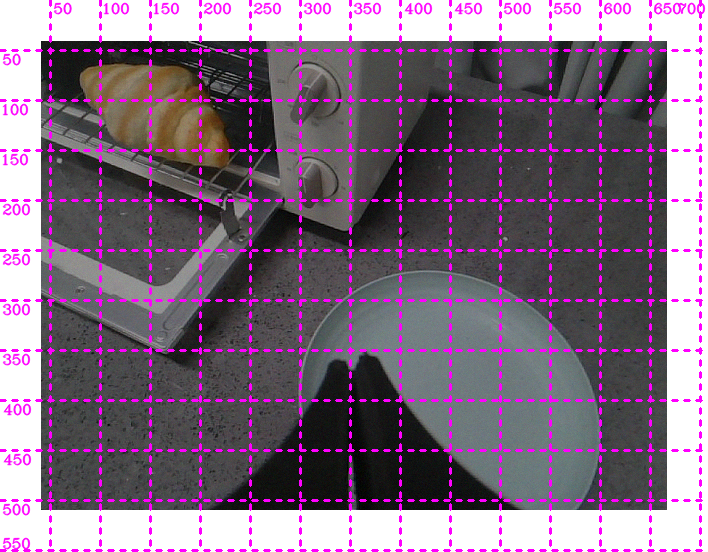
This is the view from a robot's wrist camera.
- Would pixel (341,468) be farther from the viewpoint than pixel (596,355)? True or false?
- false
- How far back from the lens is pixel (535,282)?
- 0.415 m
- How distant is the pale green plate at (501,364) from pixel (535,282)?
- 0.097 m
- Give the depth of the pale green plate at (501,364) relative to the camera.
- 0.354 m
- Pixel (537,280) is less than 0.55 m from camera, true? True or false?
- true
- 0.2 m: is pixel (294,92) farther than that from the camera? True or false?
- true
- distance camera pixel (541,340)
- 0.356 m
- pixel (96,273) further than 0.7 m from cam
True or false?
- false
